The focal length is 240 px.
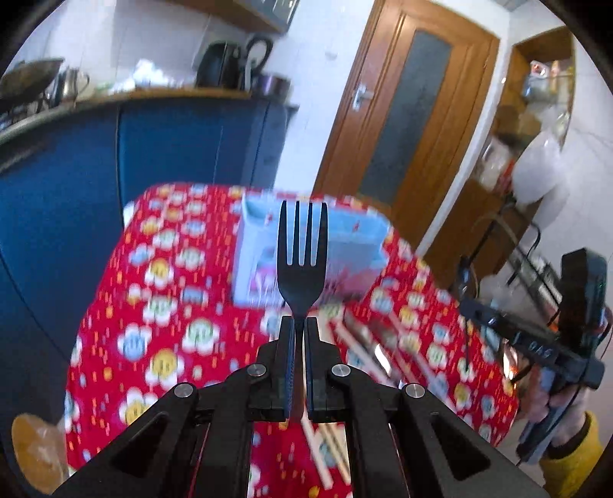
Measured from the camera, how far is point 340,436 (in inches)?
6.75

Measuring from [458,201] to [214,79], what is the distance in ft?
5.030

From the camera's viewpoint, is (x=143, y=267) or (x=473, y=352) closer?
(x=143, y=267)

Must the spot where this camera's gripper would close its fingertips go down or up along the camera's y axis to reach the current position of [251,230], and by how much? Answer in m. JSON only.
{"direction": "up", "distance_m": 0.065}

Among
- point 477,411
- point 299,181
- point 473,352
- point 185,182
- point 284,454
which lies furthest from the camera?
point 299,181

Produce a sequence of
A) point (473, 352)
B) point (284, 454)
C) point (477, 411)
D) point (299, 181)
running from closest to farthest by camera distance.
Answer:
point (284, 454) → point (477, 411) → point (473, 352) → point (299, 181)

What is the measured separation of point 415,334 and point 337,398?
0.284 m

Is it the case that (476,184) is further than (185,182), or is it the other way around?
(476,184)

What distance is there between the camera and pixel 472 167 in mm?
1106

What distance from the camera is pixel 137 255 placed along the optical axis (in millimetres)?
272

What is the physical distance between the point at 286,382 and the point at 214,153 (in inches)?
38.04

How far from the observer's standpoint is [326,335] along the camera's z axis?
0.836 feet

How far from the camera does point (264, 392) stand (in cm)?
6.7

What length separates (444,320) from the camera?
1.110 ft

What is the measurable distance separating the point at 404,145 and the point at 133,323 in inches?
62.21

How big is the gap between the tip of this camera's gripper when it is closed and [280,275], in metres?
0.030

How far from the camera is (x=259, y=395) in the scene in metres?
0.065

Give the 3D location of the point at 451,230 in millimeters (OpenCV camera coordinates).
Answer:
(934, -197, 1247)

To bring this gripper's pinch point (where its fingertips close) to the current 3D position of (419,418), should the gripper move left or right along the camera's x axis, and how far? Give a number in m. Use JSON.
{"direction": "right", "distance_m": 0.032}

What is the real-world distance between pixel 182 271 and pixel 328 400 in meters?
0.278

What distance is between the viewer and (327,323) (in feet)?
0.885

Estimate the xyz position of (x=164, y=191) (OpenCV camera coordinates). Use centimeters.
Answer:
(-28.8, -14.9, 42.5)

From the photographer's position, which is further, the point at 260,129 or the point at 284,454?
the point at 260,129

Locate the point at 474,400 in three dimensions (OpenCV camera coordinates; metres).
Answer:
(0.239, 0.190, 0.218)

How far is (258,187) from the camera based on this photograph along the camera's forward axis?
144.5cm

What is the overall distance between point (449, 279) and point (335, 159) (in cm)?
103.9

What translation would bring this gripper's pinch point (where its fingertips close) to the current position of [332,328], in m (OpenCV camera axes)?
(0.037, 0.044, 0.144)
